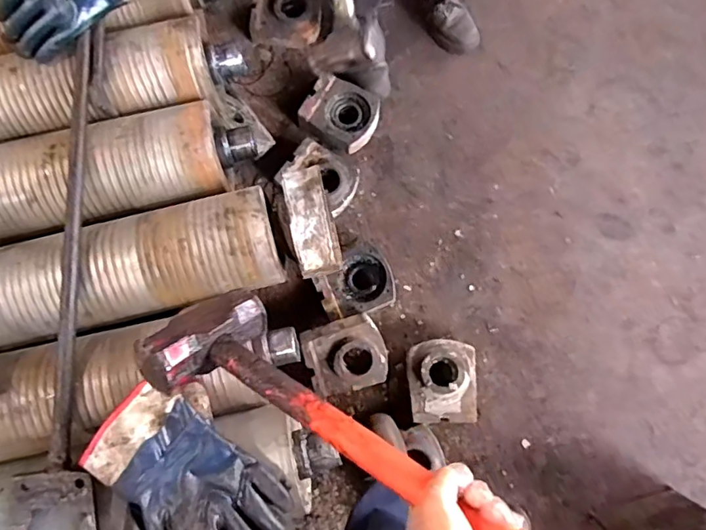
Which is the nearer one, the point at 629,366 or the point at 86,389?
the point at 86,389

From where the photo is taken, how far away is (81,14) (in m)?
0.781

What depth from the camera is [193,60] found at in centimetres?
81.5

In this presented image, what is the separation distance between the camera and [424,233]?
1328 mm

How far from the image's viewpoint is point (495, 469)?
1209mm

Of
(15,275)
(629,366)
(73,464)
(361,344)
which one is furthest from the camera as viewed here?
(629,366)

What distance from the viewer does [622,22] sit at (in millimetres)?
1461

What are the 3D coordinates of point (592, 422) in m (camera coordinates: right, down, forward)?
(0.569, 0.374, 1.241)

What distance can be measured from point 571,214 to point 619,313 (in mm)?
274

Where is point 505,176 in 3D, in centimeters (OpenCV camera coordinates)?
(39.5, -23.0, 135.6)

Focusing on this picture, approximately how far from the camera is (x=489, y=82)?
1416 mm

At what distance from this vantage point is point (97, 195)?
2.554 feet

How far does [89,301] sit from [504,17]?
1312 millimetres

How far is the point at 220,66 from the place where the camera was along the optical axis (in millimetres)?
870

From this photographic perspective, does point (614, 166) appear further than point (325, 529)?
Yes

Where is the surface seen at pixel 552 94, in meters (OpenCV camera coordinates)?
(0.544, -0.463, 1.424)

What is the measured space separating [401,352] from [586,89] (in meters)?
0.883

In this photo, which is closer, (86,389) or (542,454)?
(86,389)

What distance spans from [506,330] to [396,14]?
908mm

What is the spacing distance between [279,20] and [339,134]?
14.74 inches

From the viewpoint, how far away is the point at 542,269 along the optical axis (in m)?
1.323

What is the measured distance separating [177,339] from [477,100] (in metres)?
1.125

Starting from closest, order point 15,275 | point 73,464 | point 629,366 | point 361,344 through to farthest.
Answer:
point 73,464
point 15,275
point 361,344
point 629,366
